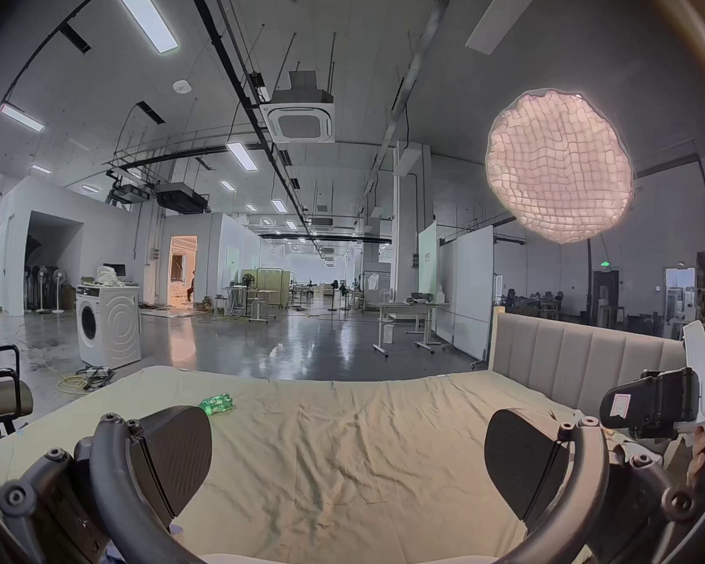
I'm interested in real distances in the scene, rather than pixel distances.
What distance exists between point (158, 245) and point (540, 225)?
337.27 inches

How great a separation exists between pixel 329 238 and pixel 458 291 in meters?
4.616

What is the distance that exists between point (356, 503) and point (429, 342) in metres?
3.769

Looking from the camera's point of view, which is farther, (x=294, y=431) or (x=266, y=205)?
(x=266, y=205)

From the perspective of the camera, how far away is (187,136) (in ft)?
16.548

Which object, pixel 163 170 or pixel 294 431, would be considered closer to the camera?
pixel 294 431

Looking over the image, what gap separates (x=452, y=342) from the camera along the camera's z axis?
3723 millimetres

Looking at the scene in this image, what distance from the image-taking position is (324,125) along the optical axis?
3.144 m

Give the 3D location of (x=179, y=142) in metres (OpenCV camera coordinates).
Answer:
(-4.834, -3.969, 5.102)

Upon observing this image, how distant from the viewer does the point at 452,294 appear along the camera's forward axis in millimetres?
3938

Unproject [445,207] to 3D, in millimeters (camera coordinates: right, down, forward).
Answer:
(2953, -2395, 7299)

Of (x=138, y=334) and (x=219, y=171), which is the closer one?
(x=138, y=334)

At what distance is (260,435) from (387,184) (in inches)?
298.65

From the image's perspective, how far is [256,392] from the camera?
3.144 ft

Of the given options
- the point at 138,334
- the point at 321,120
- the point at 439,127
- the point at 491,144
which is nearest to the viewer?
the point at 491,144

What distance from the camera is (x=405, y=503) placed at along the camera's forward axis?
39.8cm

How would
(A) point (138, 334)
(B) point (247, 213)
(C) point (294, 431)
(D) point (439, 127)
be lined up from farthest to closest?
1. (B) point (247, 213)
2. (D) point (439, 127)
3. (A) point (138, 334)
4. (C) point (294, 431)

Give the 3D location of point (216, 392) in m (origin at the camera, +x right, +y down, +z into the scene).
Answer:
(-0.596, 0.479, 0.903)

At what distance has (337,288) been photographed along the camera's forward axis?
707.0 cm

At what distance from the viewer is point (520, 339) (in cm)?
106.7

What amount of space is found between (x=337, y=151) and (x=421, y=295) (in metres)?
5.106

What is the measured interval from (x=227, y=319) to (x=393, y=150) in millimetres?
6411

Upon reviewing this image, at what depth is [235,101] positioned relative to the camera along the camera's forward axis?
13.638ft
